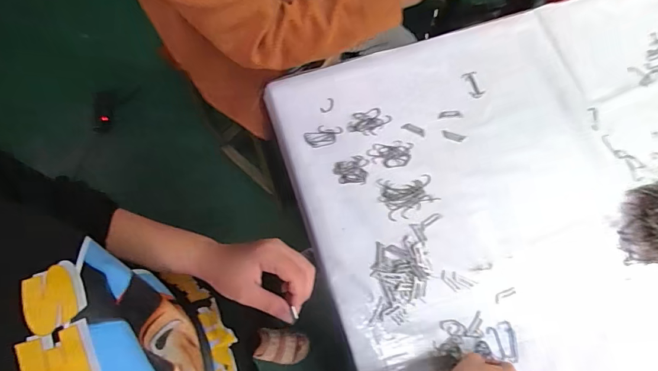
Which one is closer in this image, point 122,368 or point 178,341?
point 122,368

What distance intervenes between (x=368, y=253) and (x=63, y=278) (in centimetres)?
37.5

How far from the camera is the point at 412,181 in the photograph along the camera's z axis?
22.53 inches

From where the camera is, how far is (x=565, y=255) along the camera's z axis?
541mm

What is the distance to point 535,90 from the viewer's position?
62.0 cm

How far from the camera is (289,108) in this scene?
0.61 meters

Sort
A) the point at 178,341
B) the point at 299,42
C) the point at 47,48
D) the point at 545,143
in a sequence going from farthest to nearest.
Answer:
the point at 47,48
the point at 545,143
the point at 299,42
the point at 178,341

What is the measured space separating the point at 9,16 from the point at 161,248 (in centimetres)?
193.6

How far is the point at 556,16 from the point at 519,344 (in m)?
0.53

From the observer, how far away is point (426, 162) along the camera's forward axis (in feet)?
1.91

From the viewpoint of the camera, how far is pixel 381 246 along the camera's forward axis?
0.54 meters

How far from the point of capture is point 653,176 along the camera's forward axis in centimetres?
57.8

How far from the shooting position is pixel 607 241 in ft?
1.80

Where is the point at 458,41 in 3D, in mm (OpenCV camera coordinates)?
(215, -240, 647)

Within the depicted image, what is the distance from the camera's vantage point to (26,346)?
0.21 m

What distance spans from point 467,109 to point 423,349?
0.36m

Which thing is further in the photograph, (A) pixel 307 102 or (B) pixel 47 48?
(B) pixel 47 48

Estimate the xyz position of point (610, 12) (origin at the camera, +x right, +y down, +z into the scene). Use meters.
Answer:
(0.488, -0.299, 0.675)

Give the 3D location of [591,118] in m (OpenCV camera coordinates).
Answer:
(0.411, -0.104, 0.609)

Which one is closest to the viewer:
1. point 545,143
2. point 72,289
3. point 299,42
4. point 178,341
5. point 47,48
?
point 72,289

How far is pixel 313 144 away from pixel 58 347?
0.42m

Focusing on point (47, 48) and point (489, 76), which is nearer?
point (489, 76)

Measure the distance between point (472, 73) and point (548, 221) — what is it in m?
0.26
